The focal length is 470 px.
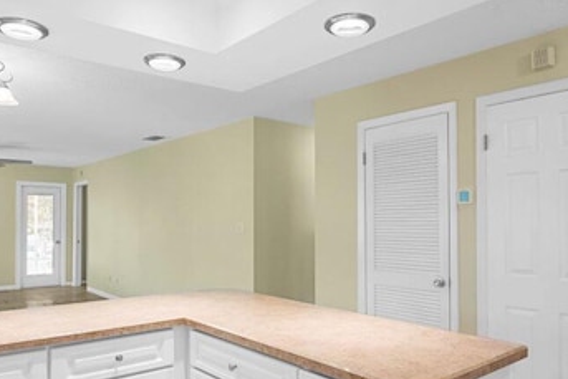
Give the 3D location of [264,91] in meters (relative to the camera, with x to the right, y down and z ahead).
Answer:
(-0.17, -0.83, 4.09)

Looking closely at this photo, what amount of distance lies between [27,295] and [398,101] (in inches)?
300

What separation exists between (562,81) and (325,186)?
6.45 feet

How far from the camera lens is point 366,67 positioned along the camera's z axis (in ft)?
11.2

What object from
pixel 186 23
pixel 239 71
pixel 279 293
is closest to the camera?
pixel 186 23

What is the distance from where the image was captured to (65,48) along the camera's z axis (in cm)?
249

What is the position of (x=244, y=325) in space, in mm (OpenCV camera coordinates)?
(-173, 589, 1986)

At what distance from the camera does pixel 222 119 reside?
5.26m

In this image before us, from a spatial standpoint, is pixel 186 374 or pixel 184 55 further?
pixel 184 55

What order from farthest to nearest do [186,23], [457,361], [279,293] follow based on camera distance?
[279,293] → [186,23] → [457,361]

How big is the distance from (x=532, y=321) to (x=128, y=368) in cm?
228

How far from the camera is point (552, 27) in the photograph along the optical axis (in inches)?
108

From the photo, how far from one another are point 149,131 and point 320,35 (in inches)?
158

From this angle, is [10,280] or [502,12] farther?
[10,280]

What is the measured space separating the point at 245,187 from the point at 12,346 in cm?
354

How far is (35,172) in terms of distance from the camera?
9.40 metres

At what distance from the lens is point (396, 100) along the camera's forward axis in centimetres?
360

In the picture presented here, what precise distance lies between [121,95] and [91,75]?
566mm

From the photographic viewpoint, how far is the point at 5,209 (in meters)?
9.05

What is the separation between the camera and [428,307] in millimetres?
3281

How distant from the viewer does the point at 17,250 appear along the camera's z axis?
9.10 meters

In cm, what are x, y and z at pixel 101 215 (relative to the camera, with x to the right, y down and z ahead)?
(-339, 51, 866)

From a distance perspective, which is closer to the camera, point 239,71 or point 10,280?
point 239,71
